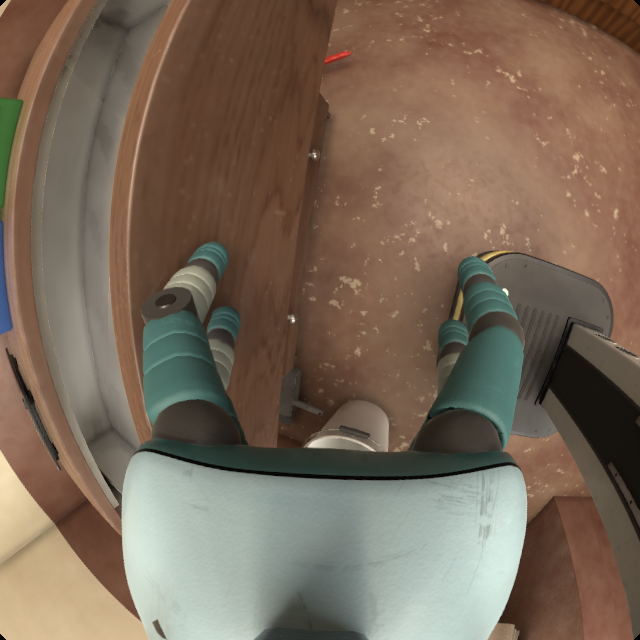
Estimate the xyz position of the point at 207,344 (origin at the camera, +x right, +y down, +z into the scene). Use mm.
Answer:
(-30, 7, 68)

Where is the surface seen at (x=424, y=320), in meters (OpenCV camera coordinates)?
(0.323, 0.002, 0.794)

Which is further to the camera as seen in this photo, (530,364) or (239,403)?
(530,364)

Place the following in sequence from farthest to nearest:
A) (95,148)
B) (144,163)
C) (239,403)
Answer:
(95,148) > (239,403) > (144,163)

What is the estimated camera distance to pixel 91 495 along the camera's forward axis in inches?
8.60

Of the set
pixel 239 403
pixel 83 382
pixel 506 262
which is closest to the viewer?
pixel 239 403

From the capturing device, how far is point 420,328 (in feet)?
2.64

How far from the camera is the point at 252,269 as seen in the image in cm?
16.8

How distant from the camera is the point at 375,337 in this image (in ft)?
2.83

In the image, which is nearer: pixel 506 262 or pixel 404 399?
pixel 506 262

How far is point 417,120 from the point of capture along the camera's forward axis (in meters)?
0.63

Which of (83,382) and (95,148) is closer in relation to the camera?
(95,148)

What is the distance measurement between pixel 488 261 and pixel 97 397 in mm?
840

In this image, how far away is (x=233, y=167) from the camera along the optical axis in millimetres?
122

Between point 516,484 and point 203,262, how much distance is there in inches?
4.49

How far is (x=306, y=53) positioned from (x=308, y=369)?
36.67 inches

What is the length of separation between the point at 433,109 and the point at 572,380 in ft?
2.71

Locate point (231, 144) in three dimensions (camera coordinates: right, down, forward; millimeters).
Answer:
(-46, -91, 114)

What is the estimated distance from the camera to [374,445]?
27.54 inches

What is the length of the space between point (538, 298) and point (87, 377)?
92.3cm

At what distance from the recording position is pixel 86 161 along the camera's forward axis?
10.30 inches

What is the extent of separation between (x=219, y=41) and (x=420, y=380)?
925 mm

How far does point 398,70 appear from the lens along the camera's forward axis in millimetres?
591
